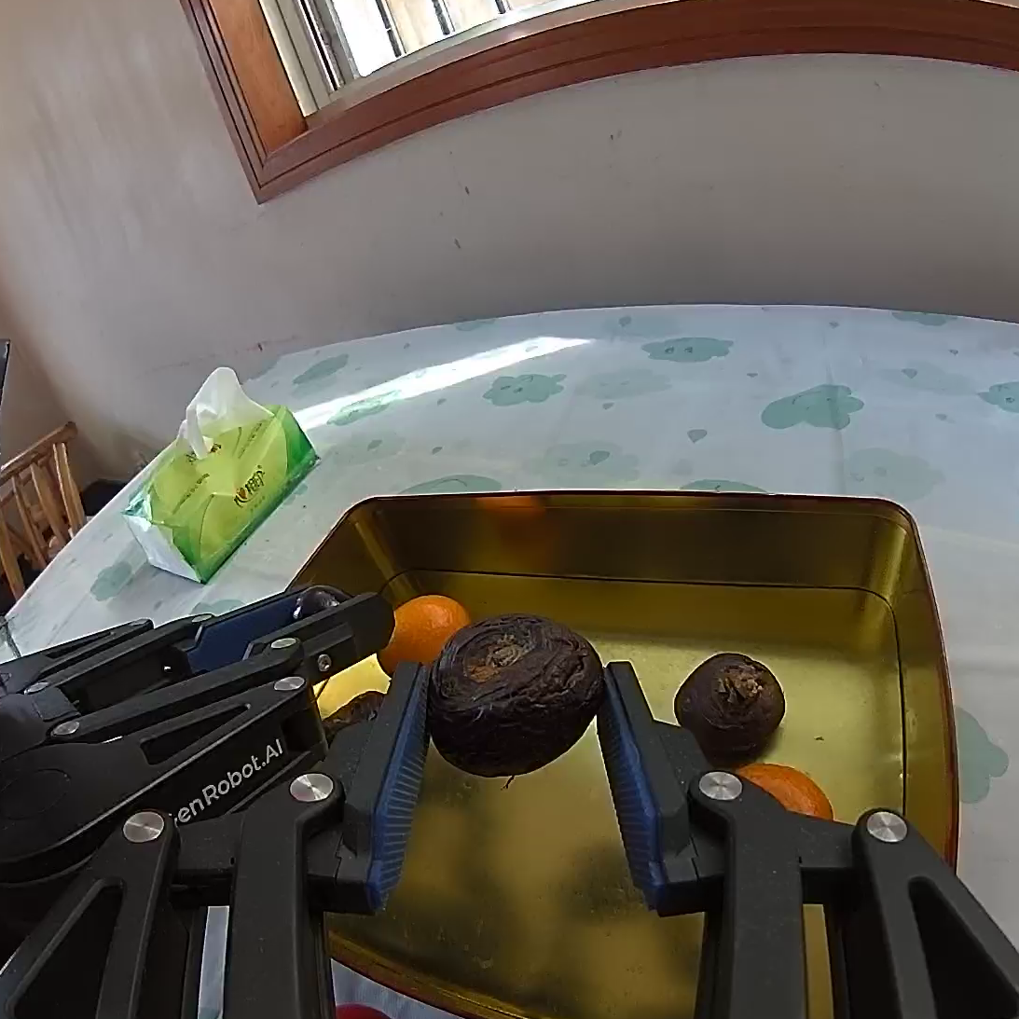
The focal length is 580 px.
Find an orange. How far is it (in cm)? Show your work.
Position in the image: (430, 619)
Edge pixels: (382, 666), (450, 599)
Apparent span = sqrt((450 - 382)^2 + (666 - 599)^2) = 95 px
True span: about 3.8 cm
Distance from the camera = focal length * true span / apparent span = 580 * 3.8 / 95 = 23.2 cm
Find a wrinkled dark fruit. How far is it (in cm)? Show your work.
Position in the image: (513, 686)
Edge pixels: (428, 695), (600, 695)
Apparent span = 600 - 428 = 172 px
True span: about 3.4 cm
Distance from the camera = focal length * true span / apparent span = 580 * 3.4 / 172 = 11.5 cm
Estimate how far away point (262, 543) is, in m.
0.355
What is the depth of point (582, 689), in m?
0.108
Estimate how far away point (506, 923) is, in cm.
14.9
